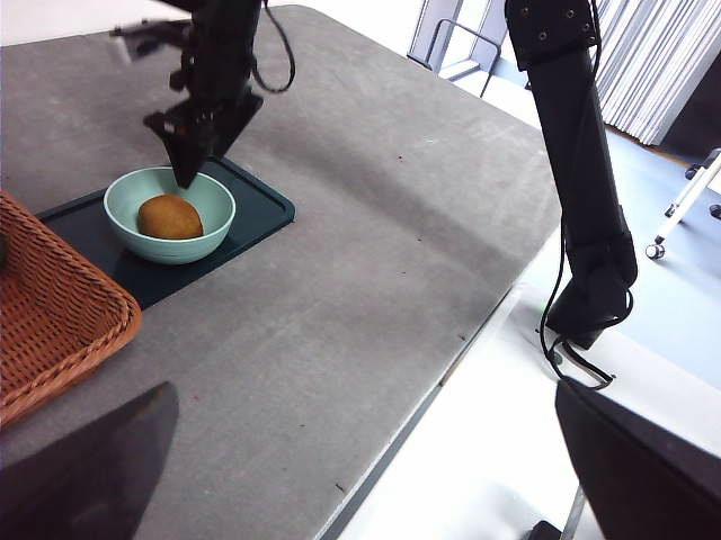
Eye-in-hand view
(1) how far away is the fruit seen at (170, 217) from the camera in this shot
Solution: Roughly 511 mm.
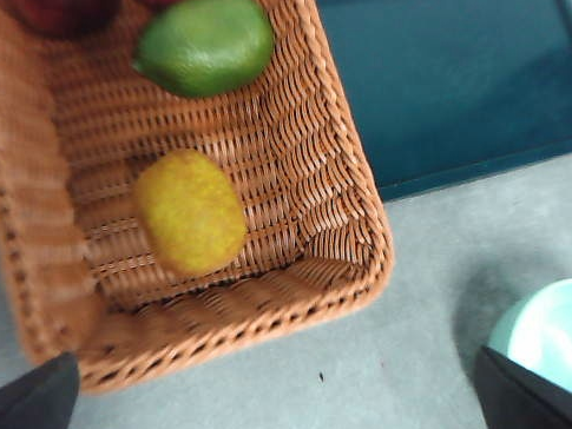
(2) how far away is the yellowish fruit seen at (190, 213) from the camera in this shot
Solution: Roughly 279 mm.
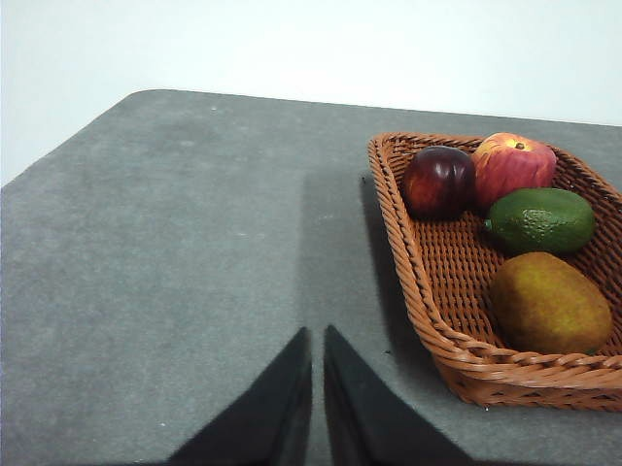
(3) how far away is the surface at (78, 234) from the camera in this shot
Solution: Roughly 355 mm.
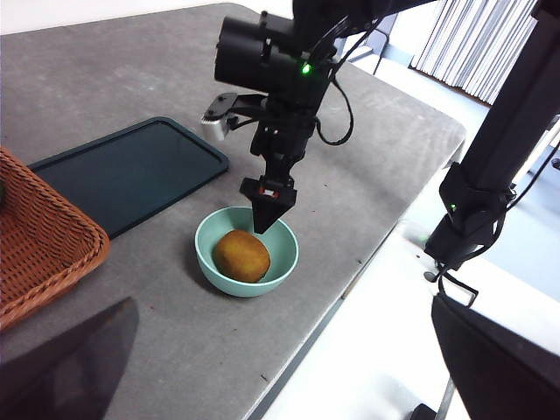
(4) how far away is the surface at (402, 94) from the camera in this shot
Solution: Roughly 1026 mm.
